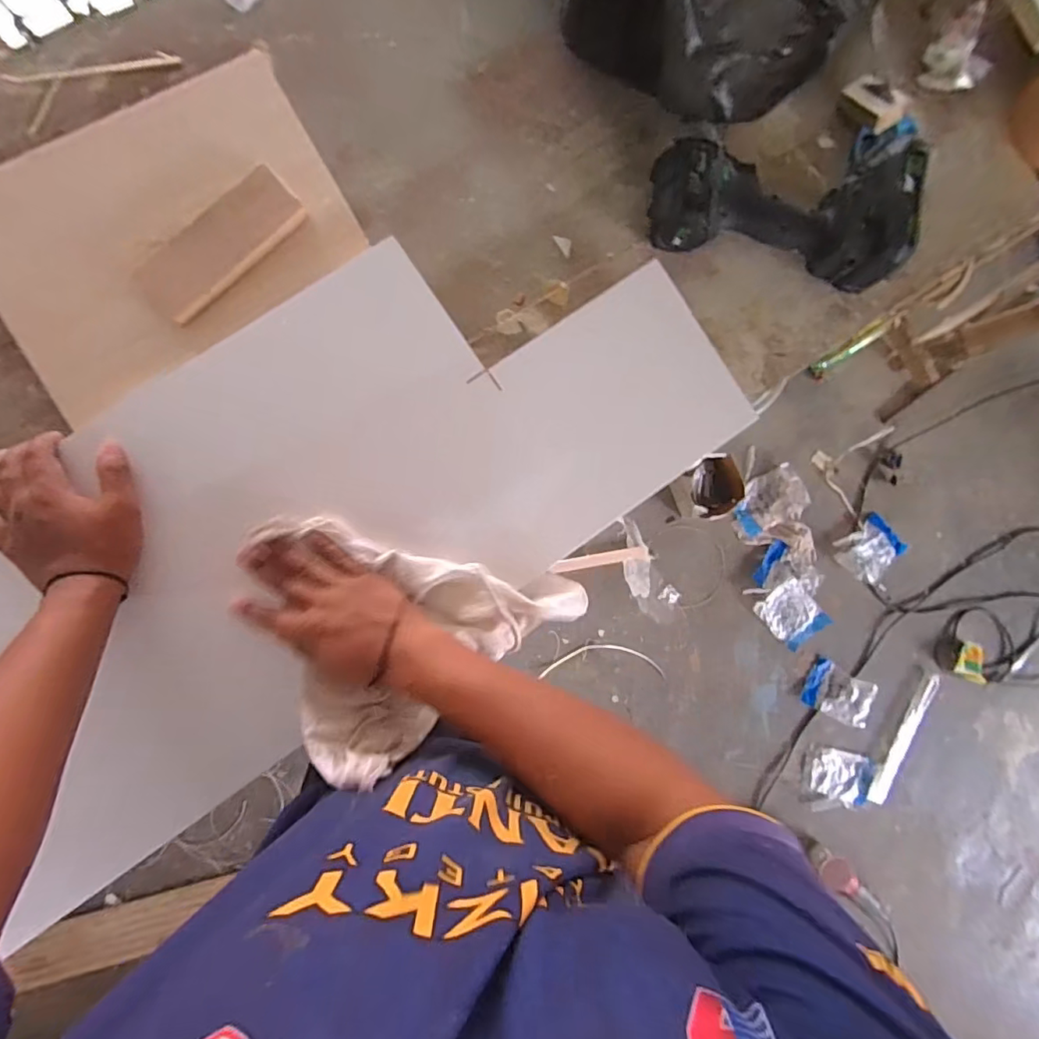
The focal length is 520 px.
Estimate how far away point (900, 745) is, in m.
1.415
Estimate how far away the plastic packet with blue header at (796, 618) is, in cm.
138.0
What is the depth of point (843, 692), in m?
1.395
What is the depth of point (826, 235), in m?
0.451
